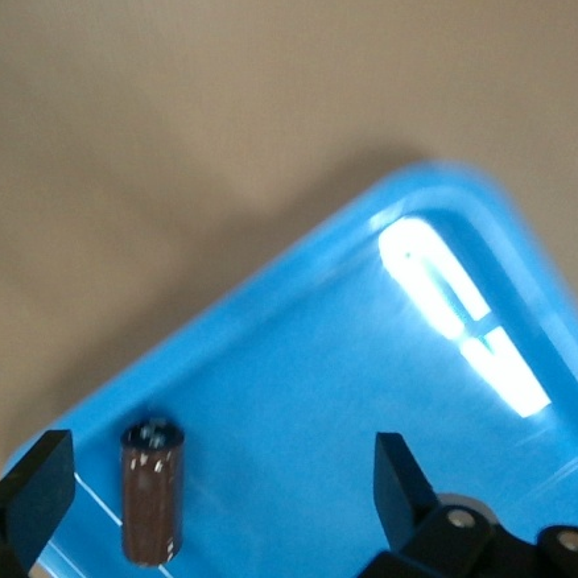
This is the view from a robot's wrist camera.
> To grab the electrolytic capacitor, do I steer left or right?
left
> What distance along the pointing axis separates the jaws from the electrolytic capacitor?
6 cm
